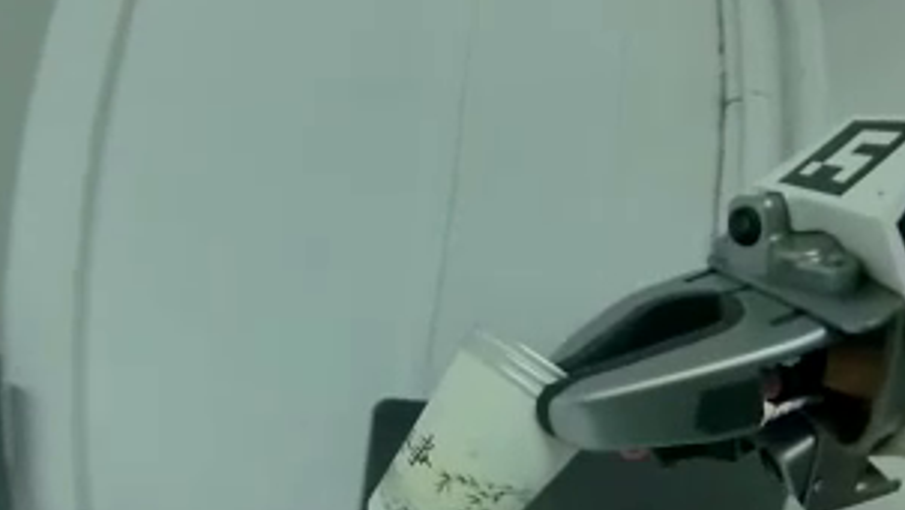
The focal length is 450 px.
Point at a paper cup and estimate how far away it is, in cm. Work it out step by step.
Location: (474, 460)
Edge pixels: (419, 414), (543, 488)
Span in pixels = √((543 − 419)² + (488 − 414)²) = 144 px
Physical span ≈ 5.5 cm
Depth = focal length × physical span / span in pixels = 450 × 5.5 / 144 = 17.2 cm
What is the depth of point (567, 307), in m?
0.667
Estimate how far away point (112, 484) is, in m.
0.540
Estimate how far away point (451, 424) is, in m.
0.171
